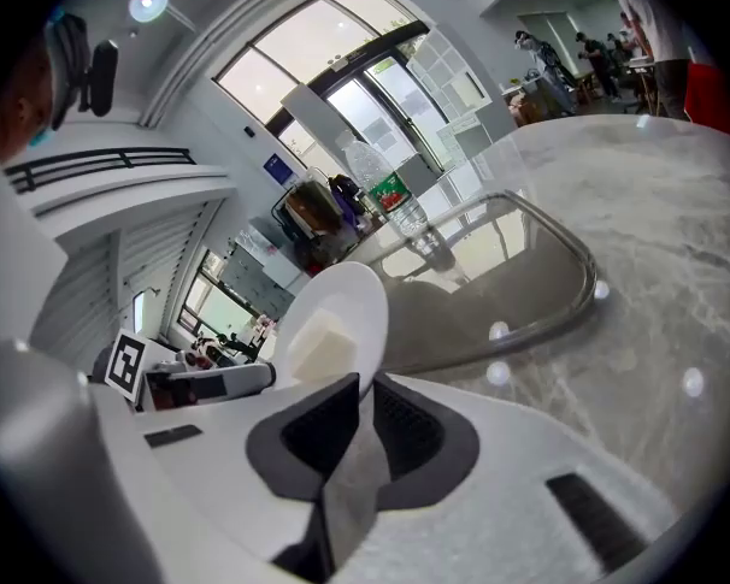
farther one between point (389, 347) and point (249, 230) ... point (249, 230)
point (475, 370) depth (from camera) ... 0.13 m
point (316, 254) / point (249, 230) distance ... 1.12 m
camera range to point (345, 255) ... 2.71 m
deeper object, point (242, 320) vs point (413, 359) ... point (242, 320)
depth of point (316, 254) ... 2.72 m
